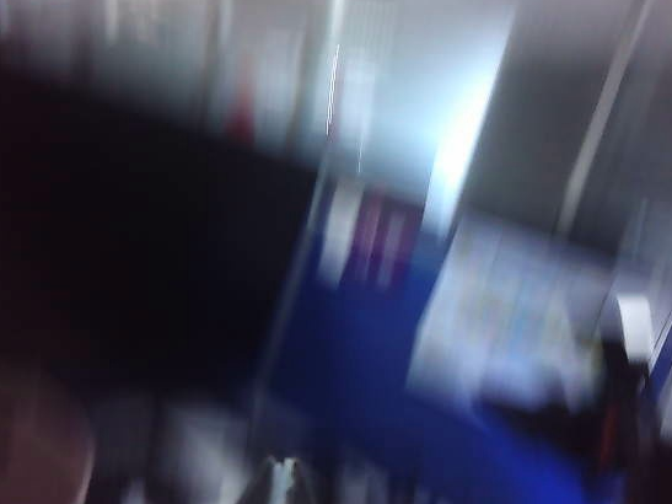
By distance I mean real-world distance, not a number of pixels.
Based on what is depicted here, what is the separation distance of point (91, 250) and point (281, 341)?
1.784ft

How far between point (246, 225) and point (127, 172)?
166mm

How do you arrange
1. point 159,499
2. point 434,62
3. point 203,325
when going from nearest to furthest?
point 159,499 < point 203,325 < point 434,62

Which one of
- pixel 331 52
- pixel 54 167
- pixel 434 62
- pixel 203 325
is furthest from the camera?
pixel 331 52

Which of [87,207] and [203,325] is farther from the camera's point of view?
[203,325]

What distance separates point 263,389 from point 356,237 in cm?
34.8

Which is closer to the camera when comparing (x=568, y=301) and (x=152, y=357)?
(x=152, y=357)

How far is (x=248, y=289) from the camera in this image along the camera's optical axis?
0.71 metres

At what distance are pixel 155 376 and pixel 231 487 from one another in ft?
0.87

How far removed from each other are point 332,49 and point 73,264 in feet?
2.11

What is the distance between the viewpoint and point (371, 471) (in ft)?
2.77

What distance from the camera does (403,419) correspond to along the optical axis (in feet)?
2.88

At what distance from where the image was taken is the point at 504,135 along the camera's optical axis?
0.81 m

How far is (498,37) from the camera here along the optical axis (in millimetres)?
817

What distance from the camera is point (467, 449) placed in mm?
814

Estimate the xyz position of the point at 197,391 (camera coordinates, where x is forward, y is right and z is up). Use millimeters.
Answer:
(862, -213, -214)

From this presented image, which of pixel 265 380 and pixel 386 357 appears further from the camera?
pixel 265 380

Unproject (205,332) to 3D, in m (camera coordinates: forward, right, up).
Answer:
(0.688, -0.160, -0.099)

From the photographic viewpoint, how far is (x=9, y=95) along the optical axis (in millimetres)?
455

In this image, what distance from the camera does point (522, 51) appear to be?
79.6 cm

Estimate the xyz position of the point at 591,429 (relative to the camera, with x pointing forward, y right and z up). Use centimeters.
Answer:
(39.5, 17.9, -12.4)

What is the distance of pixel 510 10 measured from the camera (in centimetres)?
80.8

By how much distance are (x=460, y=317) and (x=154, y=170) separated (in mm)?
491
